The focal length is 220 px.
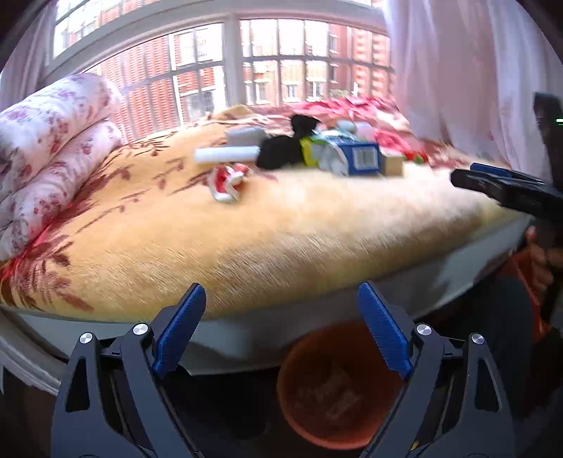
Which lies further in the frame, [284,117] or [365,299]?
[284,117]

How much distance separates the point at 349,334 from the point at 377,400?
0.641ft

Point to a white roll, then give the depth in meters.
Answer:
(227, 154), 0.364 meters

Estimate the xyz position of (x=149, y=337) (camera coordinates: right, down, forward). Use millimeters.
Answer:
(-51, 42, 64)

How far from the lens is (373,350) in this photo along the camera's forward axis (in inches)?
14.44

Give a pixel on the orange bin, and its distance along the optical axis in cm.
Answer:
[338,384], 42.5 cm

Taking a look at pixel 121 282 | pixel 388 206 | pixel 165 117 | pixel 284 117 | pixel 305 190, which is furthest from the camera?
pixel 165 117

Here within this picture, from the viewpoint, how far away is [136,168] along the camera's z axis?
38.0 centimetres

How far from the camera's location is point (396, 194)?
242 mm

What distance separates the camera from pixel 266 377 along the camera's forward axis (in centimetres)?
46.3

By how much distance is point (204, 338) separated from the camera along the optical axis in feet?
0.960

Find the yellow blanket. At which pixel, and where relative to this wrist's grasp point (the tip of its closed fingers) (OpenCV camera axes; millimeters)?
[282, 226], offset (-1, -38, 75)

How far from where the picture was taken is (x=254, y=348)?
13.87 inches

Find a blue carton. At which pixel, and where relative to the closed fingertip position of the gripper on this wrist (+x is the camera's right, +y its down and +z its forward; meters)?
(362, 159), offset (0.117, -0.138, 0.161)

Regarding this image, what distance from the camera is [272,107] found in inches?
28.24

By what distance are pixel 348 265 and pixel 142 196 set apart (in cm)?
31.5

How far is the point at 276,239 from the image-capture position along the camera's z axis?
0.644ft

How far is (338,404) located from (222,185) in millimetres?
540

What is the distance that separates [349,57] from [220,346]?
1130mm

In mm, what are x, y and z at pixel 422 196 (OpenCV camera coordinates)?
(180, -43, 236)

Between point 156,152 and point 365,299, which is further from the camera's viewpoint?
point 156,152
